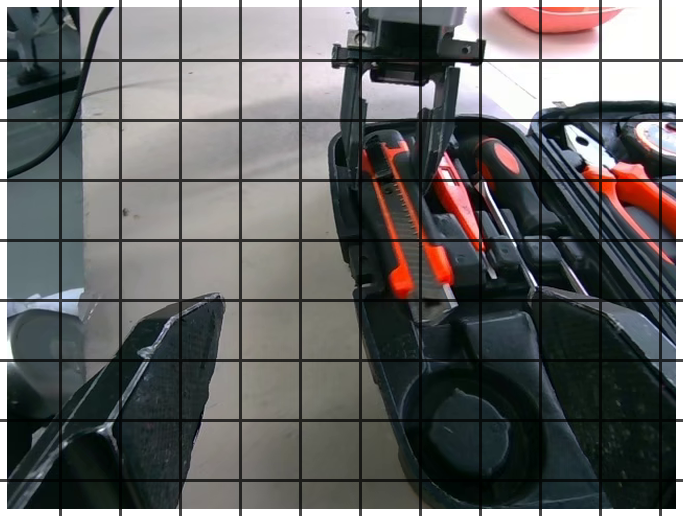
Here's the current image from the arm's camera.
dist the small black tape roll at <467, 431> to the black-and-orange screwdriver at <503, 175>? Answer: about 157 mm
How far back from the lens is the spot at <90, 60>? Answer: about 372 mm
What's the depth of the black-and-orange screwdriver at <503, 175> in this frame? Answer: about 252 mm
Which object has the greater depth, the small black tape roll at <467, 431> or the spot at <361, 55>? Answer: the spot at <361, 55>
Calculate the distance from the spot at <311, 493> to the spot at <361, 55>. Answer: about 218 mm
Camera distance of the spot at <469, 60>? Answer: about 223 mm
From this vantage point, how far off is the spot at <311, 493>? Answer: about 166 mm
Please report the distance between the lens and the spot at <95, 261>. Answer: about 242 mm
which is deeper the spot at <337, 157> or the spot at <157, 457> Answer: the spot at <337, 157>
